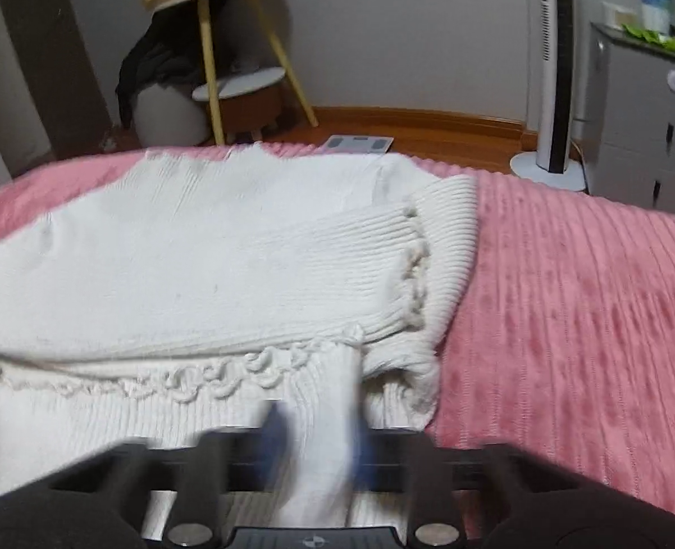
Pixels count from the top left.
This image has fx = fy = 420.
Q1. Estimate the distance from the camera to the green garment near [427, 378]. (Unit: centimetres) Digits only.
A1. No green garment in view

Q2. How far off is the surface at [620, 185] from whoever took this picture in centimetres? Digits only.
A2. 99.8

Q3. The folded white ribbed knit garment near [196, 271] — depth in centimetres? Digits only.
A3. 23.1

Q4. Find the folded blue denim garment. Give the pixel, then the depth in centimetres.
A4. Not in this picture

